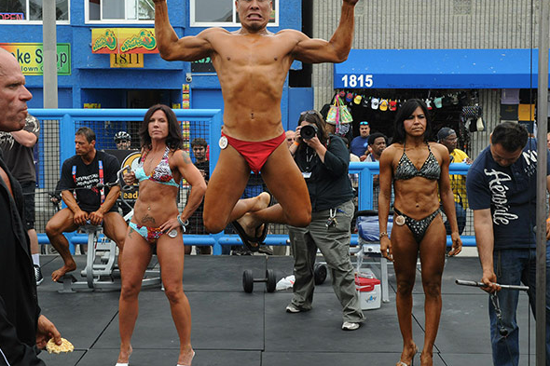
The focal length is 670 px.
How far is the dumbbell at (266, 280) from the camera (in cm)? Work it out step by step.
Edge pixels: (242, 281), (277, 281)
Real size ≈ 40.1 cm
Apparent size = 277 - 242 = 35 px
Depth = focal length × real size / apparent size = 670 × 40.1 / 35 = 767.6 cm
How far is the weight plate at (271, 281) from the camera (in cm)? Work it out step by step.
Edge pixels: (270, 269), (271, 292)
Real size ≈ 26.4 cm
Apparent size = √((271 - 270)² + (292 - 269)²) = 23 px
Depth = focal length × real size / apparent size = 670 × 26.4 / 23 = 769.0 cm
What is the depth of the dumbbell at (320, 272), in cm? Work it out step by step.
Edge pixels: (320, 263), (320, 285)
Real size ≈ 26.2 cm
Apparent size = 285 - 263 = 22 px
Depth = focal length × real size / apparent size = 670 × 26.2 / 22 = 797.9 cm
